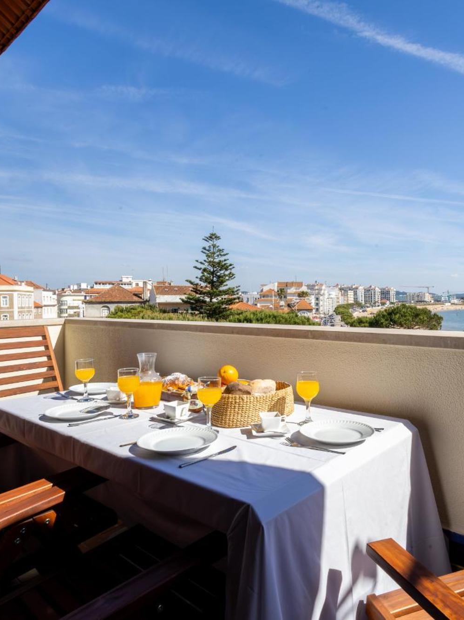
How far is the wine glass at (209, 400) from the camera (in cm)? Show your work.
Edges: (210, 377), (208, 426)
Real span ≈ 16.2 cm
Apparent span = √((210 − 208)² + (426 − 377)²) = 49 px
Focal length ≈ 420 px
Depth = focal length × real span / apparent span = 420 × 16.2 / 49 = 138.9 cm
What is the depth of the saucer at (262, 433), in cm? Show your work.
Edges: (250, 430), (289, 430)
Real span ≈ 12.6 cm
Apparent span = 289 − 250 = 39 px
Depth = focal length × real span / apparent span = 420 × 12.6 / 39 = 135.7 cm
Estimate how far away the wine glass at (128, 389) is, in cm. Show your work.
Edges: (128, 367), (128, 418)
Real span ≈ 18.7 cm
Apparent span = 418 − 367 = 51 px
Depth = focal length × real span / apparent span = 420 × 18.7 / 51 = 154.0 cm
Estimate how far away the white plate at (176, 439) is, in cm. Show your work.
Edges: (135, 443), (216, 438)
Real span ≈ 24.0 cm
Apparent span = √((216 − 135)² + (443 − 438)²) = 81 px
Depth = focal length × real span / apparent span = 420 × 24.0 / 81 = 124.4 cm
